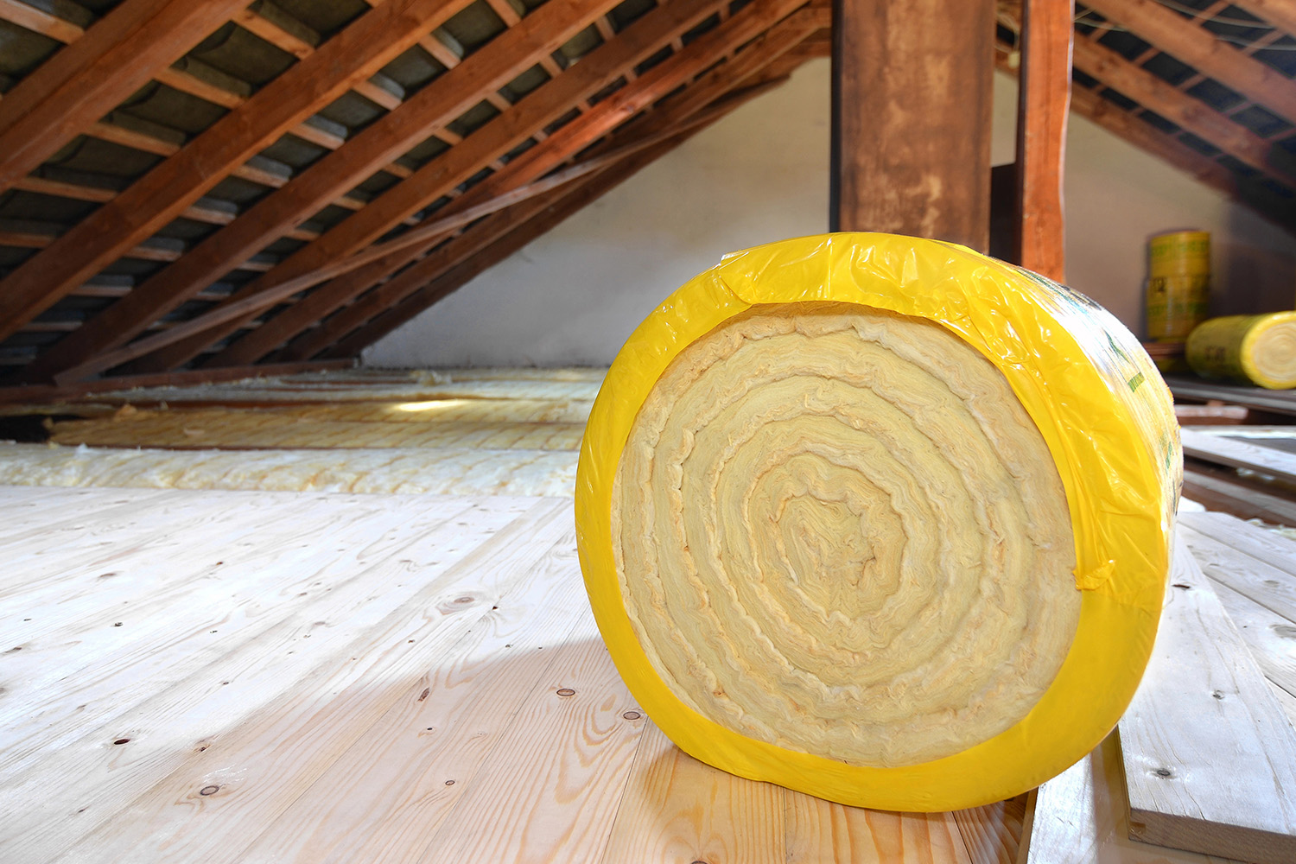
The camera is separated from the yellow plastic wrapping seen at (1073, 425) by 0.903 m.
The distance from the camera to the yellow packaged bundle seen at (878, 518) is 0.980 m.
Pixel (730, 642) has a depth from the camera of 1.049 m.
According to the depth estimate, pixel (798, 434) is 1.005 m from the camera.
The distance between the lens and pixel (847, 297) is 0.966 m.
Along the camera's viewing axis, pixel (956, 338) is 0.947 m out.
